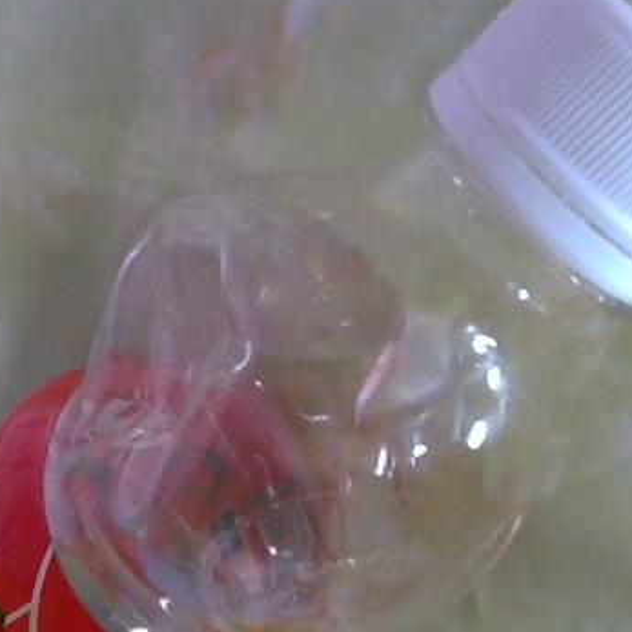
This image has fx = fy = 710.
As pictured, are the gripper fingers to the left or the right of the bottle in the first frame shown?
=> left
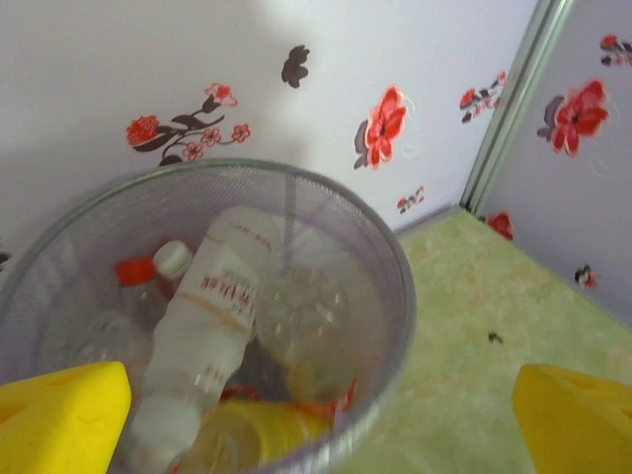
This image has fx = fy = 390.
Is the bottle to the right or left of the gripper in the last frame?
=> left
